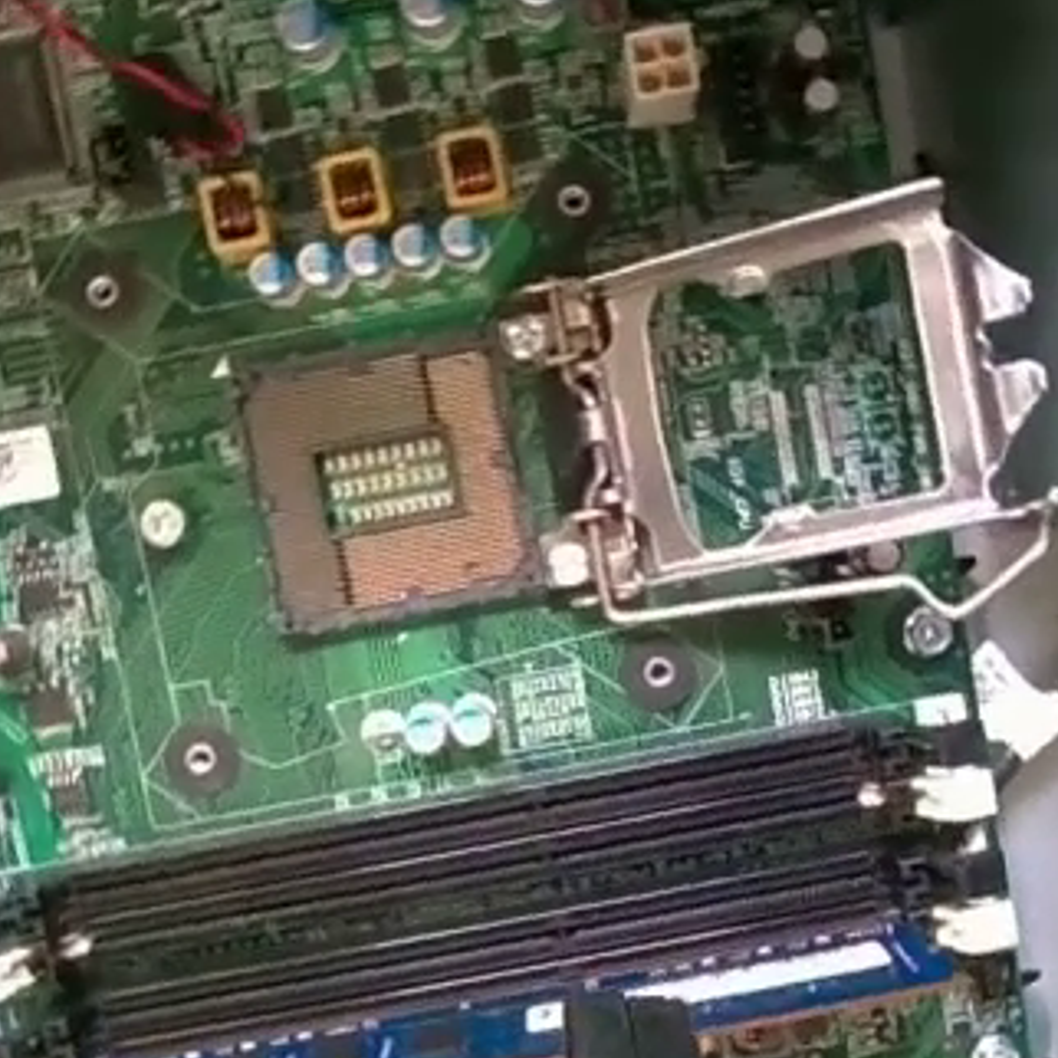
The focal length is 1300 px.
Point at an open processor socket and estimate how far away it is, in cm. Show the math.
Location: (386, 484)
Opposite edges: (363, 357), (414, 614)
Span in pixels = √((414 - 363)² + (614 - 357)²) = 262 px
Real span ≈ 4.1 cm
Depth = focal length · real span / span in pixels = 1300 · 4.1 / 262 = 20.3 cm
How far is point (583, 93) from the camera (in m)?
0.20
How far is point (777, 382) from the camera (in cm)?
20.4
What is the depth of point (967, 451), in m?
0.18
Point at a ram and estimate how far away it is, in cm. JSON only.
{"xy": [471, 1043], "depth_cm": 19.2}
